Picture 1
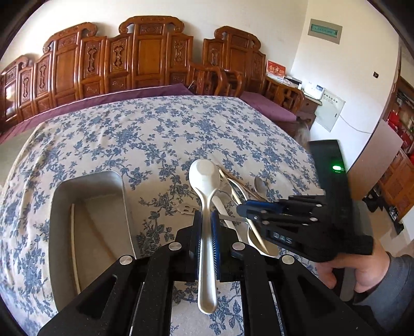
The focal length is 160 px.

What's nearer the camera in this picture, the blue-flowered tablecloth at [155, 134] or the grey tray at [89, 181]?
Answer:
the grey tray
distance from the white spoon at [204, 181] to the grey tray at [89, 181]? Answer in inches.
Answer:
7.4 in
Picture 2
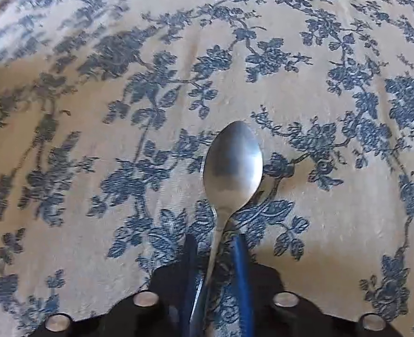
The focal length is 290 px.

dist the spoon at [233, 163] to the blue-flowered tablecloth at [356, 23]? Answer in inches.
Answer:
7.9 in
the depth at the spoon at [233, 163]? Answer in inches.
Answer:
5.5 in
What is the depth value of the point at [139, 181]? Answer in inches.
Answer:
5.9 in
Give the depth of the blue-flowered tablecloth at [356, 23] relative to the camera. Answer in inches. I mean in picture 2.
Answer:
8.6 in
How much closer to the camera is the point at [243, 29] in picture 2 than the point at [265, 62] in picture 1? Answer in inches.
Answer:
42.7 in
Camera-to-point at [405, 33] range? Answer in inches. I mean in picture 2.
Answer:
8.5 in
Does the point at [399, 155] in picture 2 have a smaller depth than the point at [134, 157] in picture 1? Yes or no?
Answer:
yes
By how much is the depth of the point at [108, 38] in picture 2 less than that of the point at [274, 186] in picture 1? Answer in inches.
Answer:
4.5 in
